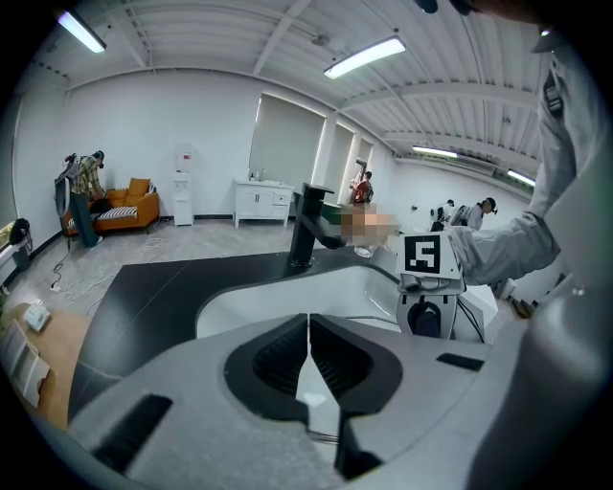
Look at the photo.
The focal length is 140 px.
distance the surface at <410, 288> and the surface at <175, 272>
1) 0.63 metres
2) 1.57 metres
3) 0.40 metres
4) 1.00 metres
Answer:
3
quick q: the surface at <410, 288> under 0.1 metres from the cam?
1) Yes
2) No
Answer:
2
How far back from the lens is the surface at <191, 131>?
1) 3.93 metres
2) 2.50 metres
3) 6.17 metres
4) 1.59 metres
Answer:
4
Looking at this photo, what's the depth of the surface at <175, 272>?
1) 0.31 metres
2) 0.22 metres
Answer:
2
